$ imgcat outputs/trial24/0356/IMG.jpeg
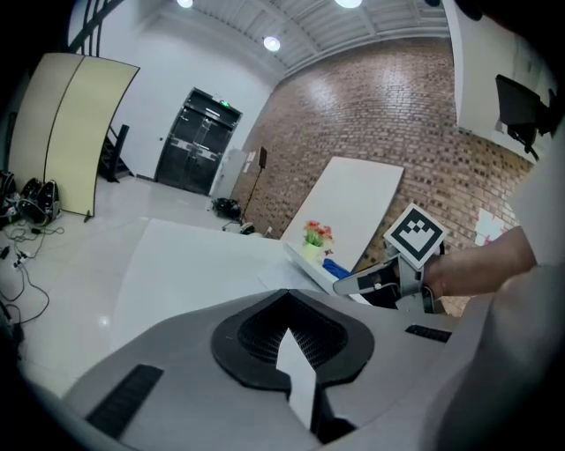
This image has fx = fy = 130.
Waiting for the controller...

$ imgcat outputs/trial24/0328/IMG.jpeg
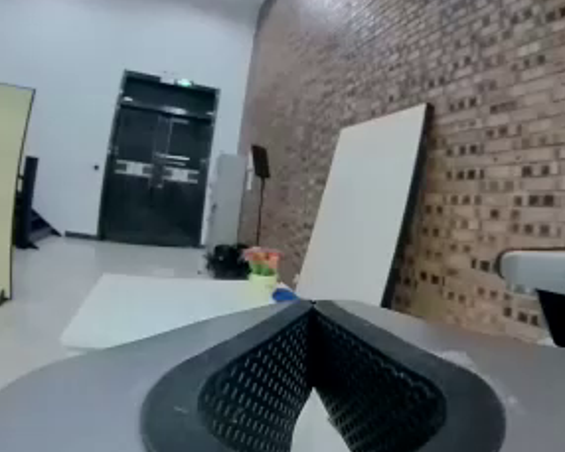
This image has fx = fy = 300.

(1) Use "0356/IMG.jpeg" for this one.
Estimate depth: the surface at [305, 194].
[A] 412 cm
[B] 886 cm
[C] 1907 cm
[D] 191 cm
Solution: D
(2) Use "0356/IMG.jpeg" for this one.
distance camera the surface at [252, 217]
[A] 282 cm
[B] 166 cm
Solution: A
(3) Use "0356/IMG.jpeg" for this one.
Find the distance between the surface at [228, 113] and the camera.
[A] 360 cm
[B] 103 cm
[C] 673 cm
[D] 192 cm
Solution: A
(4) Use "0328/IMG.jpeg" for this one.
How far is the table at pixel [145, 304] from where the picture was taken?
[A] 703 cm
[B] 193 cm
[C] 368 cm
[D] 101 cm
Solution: D
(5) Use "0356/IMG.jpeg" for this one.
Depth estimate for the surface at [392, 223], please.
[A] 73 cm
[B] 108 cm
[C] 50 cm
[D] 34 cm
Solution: B
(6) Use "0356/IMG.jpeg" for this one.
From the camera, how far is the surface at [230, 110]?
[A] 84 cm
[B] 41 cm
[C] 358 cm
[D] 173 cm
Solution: C
